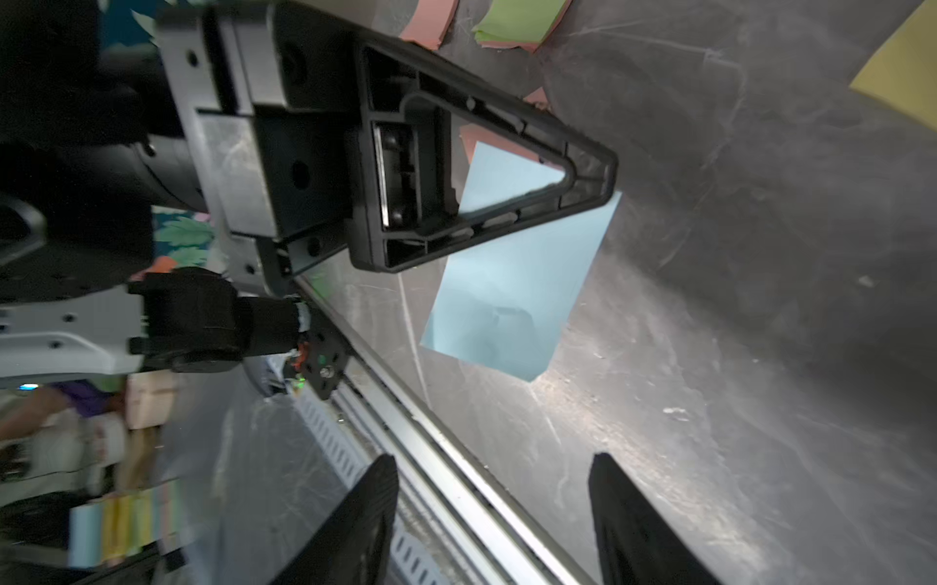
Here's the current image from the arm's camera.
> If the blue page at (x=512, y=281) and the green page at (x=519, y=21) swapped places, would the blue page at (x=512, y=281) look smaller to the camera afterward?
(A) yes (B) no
A
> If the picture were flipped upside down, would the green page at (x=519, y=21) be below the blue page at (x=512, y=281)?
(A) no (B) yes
B
